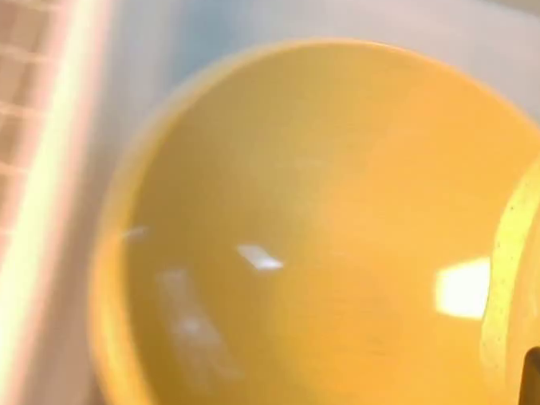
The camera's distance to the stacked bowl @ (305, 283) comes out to 35 cm.
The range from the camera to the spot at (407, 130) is 34 cm.
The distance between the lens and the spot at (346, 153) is 35 cm.
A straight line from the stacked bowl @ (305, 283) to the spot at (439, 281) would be 7 cm long.
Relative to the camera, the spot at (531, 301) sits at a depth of 14 cm.
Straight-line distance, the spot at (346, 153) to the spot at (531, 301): 22 cm.
